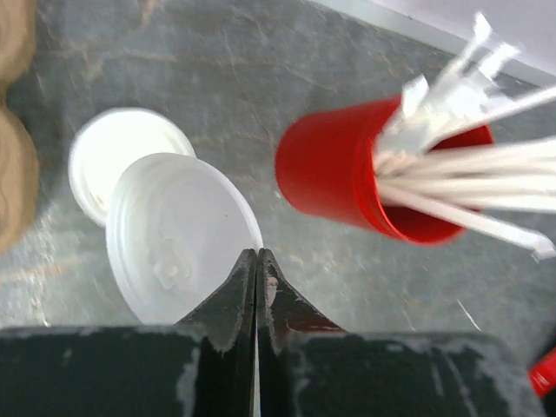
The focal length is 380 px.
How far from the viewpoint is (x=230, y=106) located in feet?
1.13

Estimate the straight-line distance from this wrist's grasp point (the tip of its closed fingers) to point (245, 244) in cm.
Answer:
1.4

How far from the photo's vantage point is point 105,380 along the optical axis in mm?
30

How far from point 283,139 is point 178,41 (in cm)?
12.7

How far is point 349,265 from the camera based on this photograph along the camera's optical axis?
0.42 m

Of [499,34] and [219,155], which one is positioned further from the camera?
[499,34]

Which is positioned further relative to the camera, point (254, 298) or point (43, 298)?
point (43, 298)

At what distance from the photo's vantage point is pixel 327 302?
0.41 metres

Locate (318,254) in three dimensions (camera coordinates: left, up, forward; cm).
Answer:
(-4.2, -4.8, 40.2)

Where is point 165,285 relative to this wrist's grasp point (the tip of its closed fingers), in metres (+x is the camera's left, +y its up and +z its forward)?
(0.043, -0.016, 0.020)

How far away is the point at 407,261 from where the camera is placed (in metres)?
0.45

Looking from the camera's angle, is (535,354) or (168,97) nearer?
(168,97)

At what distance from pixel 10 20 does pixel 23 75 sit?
7.9 centimetres

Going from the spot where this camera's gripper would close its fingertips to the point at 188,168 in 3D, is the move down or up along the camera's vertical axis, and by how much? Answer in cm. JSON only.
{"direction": "up", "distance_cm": 3.6}

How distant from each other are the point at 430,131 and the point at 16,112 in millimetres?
293

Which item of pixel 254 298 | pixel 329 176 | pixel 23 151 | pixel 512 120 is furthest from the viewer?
pixel 512 120

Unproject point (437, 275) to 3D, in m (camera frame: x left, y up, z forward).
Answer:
(-0.198, -0.084, 0.477)

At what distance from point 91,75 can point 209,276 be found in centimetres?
22.2

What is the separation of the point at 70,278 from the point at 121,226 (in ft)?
0.61

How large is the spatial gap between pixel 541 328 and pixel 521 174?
458mm

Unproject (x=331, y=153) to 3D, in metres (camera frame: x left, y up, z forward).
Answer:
(-0.038, 0.040, 0.275)

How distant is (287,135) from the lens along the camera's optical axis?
36.0cm

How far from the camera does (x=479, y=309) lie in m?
0.52

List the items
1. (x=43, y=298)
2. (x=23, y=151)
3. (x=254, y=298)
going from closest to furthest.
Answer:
(x=254, y=298), (x=23, y=151), (x=43, y=298)

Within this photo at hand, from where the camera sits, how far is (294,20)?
0.36 metres

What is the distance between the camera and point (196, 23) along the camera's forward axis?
32.3cm

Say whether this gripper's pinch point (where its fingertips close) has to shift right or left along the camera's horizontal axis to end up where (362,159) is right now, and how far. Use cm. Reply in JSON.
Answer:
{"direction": "right", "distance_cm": 6.2}
